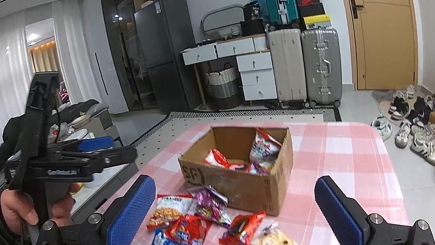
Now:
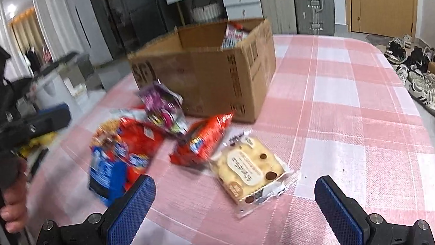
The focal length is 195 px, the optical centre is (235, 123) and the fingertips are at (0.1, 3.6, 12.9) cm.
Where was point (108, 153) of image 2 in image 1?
[167, 234]
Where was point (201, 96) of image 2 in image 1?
[241, 198]
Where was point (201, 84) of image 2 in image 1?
[241, 190]
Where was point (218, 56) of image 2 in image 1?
[257, 178]
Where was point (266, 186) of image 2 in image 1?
out of view
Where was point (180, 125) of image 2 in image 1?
[224, 216]
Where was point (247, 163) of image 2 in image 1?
out of view
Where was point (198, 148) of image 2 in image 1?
[244, 238]
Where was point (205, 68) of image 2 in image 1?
[247, 183]
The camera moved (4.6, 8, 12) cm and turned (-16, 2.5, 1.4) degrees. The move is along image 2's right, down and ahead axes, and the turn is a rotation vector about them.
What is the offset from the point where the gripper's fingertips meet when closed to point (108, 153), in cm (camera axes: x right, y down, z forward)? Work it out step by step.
Same point in image 1: (167, 234)
Lens distortion: too large to triangulate
Estimated depth ≈ 22.7 cm
Right of the camera ≈ -17.6 cm
Down from the camera ≈ 4.1 cm
From the fingertips = (right, down, depth) - fingertips = (-17.6, 4.1, 22.7) - (0.1, 3.6, 12.9) = (-17.7, 0.5, 9.8) cm
Would the fingertips close on that exact spot? no
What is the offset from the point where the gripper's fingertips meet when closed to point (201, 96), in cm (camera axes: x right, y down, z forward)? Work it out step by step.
Same point in image 1: (241, 198)
Lens distortion: too large to triangulate
Estimated depth ≈ 27.6 cm
Right of the camera = (x - centre x) * depth / focal length = (201 - 235) * 27.6 / 195 = -4.8 cm
Down from the camera = (y - centre y) * depth / focal length = (96 - 123) * 27.6 / 195 = -3.8 cm
From the fingertips = (right, down, depth) - fingertips = (-4.8, -3.8, 27.6) - (0.1, 3.6, 12.9) = (-4.9, -7.4, 14.7) cm
Would the fingertips close on that exact spot? no
